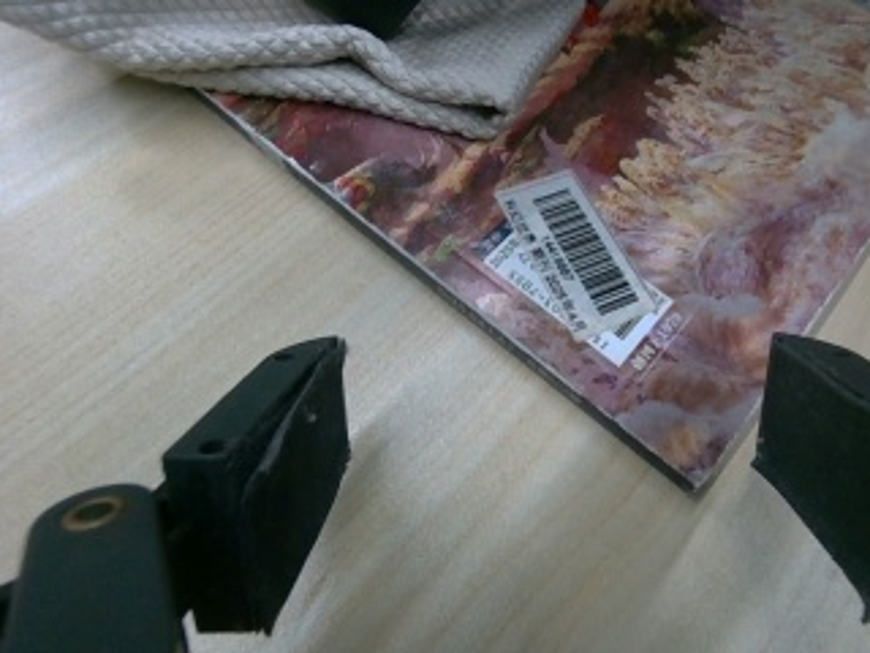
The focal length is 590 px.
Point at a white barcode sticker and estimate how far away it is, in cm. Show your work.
Location: (599, 292)
Endpoints: (536, 271), (609, 234)
Apparent span = sqrt((609 - 536)^2 + (271 - 234)^2) = 82 px
True span ≈ 1.9 cm
Depth = focal length * true span / apparent span = 590 * 1.9 / 82 = 13.7 cm
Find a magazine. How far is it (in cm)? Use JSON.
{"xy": [645, 232], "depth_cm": 13.2}
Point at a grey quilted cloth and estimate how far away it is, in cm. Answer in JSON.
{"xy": [447, 77], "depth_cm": 14.1}
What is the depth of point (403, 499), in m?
0.11
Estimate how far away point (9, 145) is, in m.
0.14
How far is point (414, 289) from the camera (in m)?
0.13
